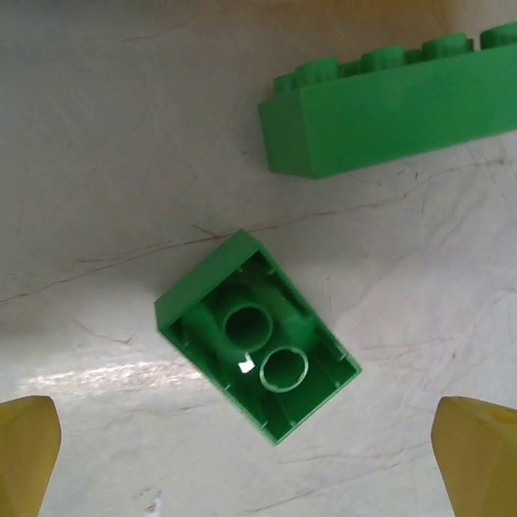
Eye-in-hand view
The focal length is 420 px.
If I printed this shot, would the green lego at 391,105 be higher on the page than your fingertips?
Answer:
yes
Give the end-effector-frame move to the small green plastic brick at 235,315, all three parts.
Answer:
3 millimetres left, 11 millimetres up, 25 millimetres forward
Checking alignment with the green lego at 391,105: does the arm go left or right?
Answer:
right
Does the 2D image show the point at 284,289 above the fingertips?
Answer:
yes
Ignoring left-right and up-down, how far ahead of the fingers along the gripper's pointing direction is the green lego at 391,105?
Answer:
~27 millimetres
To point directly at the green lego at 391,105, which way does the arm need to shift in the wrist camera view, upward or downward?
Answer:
up
